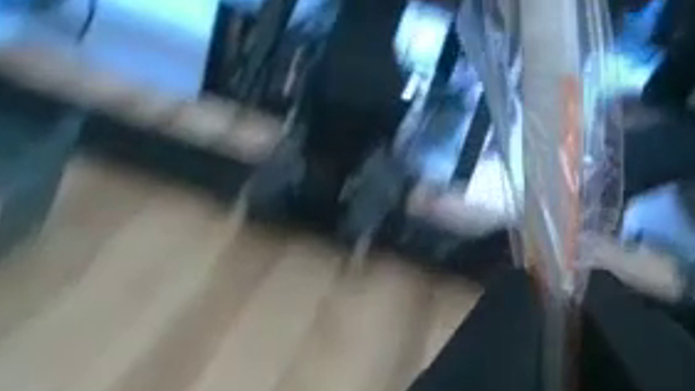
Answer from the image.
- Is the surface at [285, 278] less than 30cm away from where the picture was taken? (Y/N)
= N
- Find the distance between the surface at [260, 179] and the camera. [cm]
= 77.0
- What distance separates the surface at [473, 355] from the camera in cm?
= 7.8
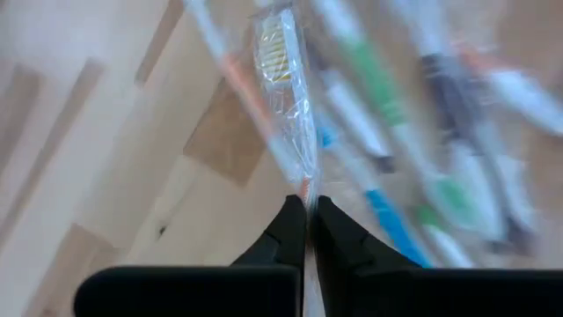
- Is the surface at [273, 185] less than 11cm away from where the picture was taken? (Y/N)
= N
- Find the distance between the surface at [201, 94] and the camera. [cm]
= 17.7
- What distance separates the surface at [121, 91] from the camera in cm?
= 18.2
